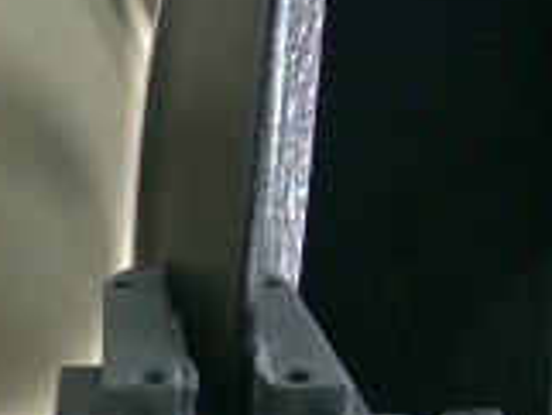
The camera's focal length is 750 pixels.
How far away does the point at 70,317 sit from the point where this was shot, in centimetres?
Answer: Around 22.6 cm
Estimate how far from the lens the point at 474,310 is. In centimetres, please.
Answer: Around 121.3 cm
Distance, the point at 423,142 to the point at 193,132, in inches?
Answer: Around 47.4 in
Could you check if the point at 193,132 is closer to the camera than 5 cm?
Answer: No
